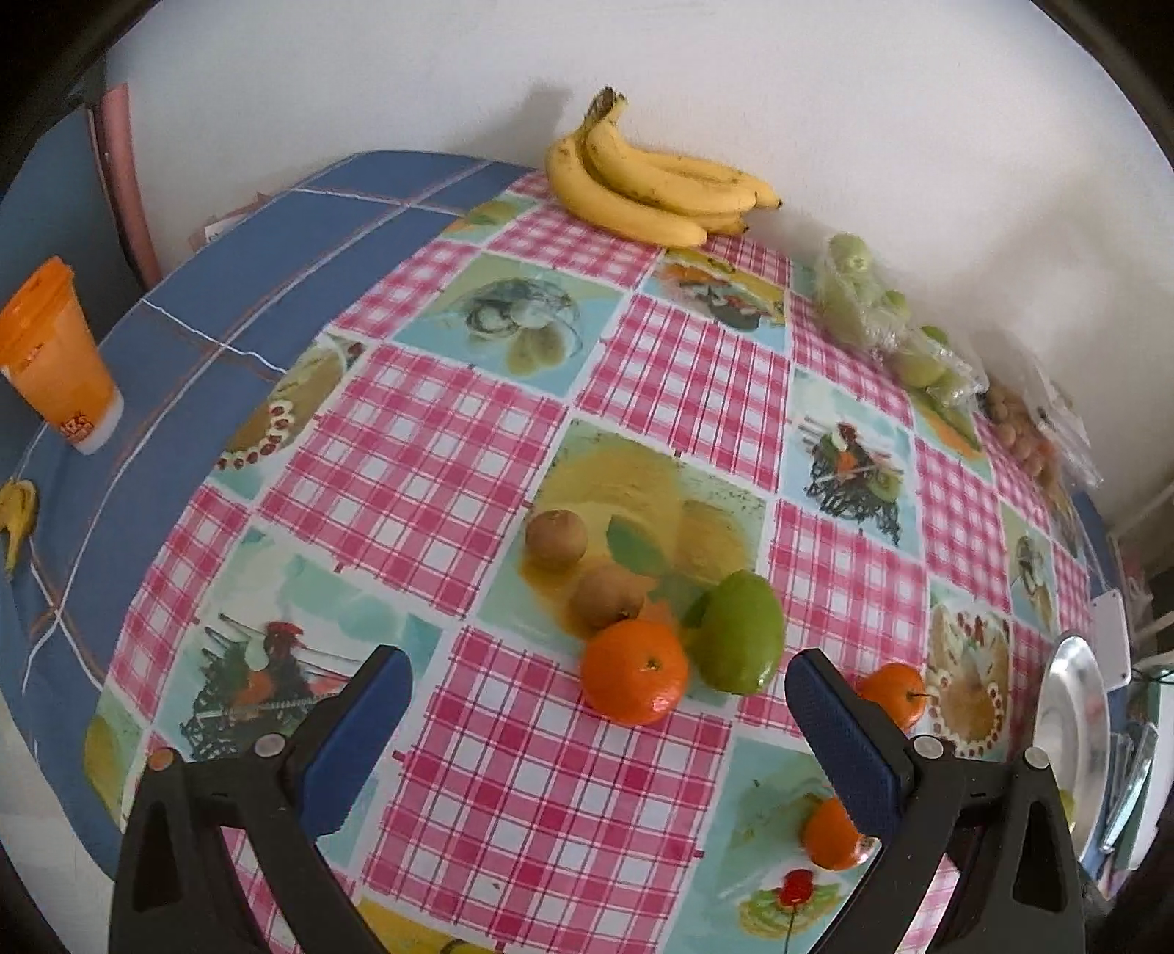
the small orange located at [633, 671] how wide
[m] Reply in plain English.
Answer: A gripper closing on the small orange located at [633, 671] needs an opening of about 0.039 m.
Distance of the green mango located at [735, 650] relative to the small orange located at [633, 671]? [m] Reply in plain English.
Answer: The direct distance between the small orange located at [633, 671] and the green mango located at [735, 650] works out to 0.042 m.
